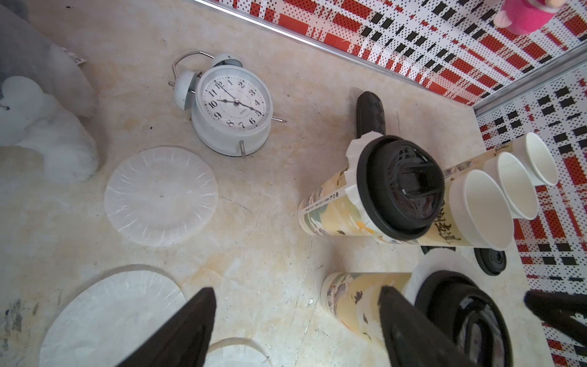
- Rotate this image 180 degrees: would the white alarm clock then appear higher than the cup?
- No.
- Where should a highlight box go to cover the black lid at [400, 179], left or right?
- Right.
- Which of the cup or the white alarm clock would a right-to-left scan of the image pass over first?
- The cup.
- If they were matching objects, which would take up more pixels in this wrist-camera shot, the black lid or the cup?
- The black lid.
- If a tracker's offset is estimated x minus true x (rightward positive), and it put the estimate on the black lid when the truth was the white alarm clock, is the offset negative or positive?
- Positive.
- In pixel coordinates with the origin at the top-left and y increasing downward, which has the larger y value: the white alarm clock or the cup?
- The cup.
